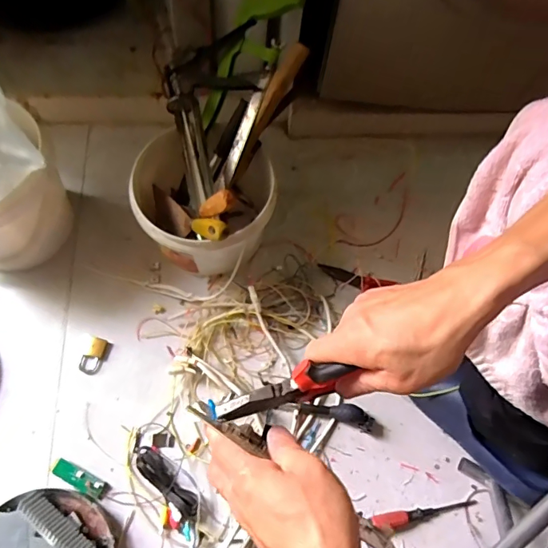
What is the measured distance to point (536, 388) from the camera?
501mm

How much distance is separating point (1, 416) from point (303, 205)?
0.625 meters

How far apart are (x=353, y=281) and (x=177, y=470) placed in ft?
1.398

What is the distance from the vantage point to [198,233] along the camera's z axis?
697 millimetres

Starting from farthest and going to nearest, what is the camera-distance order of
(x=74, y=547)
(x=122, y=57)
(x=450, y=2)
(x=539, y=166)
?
1. (x=122, y=57)
2. (x=450, y=2)
3. (x=74, y=547)
4. (x=539, y=166)

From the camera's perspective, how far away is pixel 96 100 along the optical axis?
2.782 feet

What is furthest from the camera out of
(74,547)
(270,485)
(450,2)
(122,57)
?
(122,57)

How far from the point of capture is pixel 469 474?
27.36 inches

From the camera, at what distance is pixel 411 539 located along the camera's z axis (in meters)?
0.666

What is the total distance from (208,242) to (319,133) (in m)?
0.411

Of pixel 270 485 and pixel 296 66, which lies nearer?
pixel 270 485

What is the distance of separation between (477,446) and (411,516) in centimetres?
14.2

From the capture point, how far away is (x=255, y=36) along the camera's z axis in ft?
2.227

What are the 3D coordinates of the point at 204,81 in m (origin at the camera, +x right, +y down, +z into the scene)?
(-0.107, -0.298, 0.697)

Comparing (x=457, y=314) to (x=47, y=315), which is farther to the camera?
(x=47, y=315)

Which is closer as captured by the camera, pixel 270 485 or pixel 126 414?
pixel 270 485

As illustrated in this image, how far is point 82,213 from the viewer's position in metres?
0.833

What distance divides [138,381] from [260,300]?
237 millimetres

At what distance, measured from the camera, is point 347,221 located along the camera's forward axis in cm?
87.6

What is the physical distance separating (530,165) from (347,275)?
441 millimetres

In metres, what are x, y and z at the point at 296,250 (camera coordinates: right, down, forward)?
(0.042, -0.044, 0.834)

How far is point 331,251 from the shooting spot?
0.848m

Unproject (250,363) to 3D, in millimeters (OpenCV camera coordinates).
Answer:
(-39, 149, 751)
